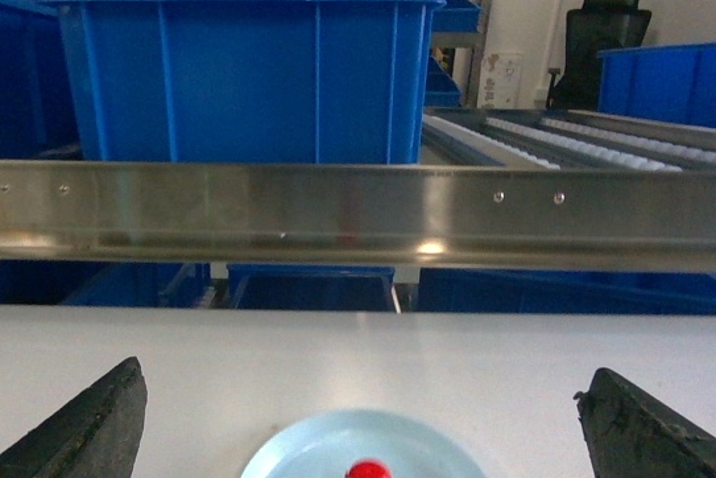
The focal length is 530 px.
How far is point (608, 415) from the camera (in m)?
0.090
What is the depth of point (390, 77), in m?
0.451
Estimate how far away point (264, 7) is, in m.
0.430
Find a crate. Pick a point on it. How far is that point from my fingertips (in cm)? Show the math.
Where the fingertips would meet: pixel (361, 377), depth ~ 10.1 cm
Crate: pixel (223, 71), depth ~ 45.3 cm
Ahead = object depth - fingertip depth = 45.3 - 10.1 = 35.2 cm
Right of the fingertips ~ -8.7 cm
Down from the fingertips ~ -18.3 cm
Total distance = sqrt(ahead**2 + right**2 + down**2) = sqrt(35.2**2 + (-8.7)**2 + (-18.3)**2) = 40.6 cm
